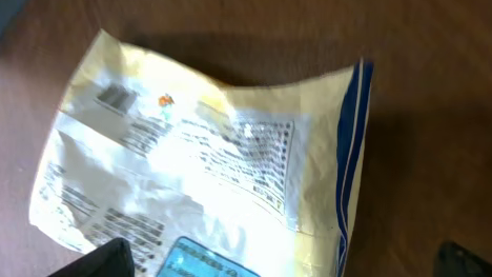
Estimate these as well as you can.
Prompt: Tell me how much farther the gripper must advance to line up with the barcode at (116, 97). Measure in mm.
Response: 108

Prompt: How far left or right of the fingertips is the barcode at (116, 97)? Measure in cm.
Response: 9.3 to the left

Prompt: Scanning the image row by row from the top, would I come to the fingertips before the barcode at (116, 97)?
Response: no

